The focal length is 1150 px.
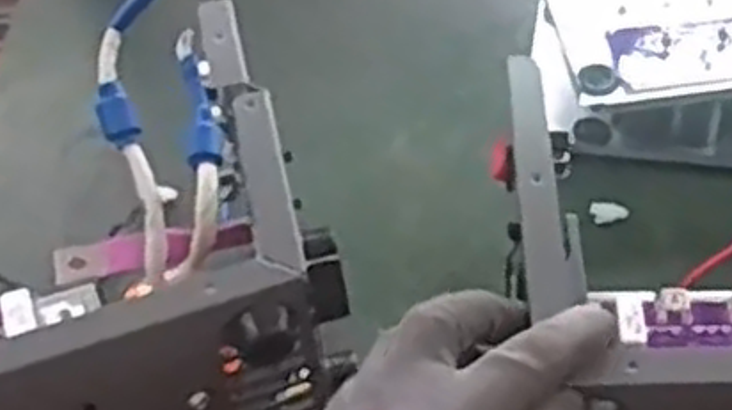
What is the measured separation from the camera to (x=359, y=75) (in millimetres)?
743

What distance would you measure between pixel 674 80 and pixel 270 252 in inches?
11.62

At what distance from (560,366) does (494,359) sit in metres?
0.023

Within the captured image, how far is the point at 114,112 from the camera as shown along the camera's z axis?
48.1 cm

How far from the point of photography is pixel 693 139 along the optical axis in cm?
67.3

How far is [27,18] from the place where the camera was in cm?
78.7

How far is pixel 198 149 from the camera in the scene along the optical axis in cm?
48.5

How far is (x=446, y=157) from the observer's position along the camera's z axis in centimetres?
69.6

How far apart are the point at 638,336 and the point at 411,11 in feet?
1.357

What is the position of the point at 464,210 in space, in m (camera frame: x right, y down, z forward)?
(0.057, 0.003, 0.663)

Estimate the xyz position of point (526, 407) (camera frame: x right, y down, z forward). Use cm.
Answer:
(5.5, 6.9, 39.3)

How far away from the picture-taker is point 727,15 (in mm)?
665

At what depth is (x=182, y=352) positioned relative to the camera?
45.6cm

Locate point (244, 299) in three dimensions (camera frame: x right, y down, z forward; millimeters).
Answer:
(-44, 35, 446)

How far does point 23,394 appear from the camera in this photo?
0.442m
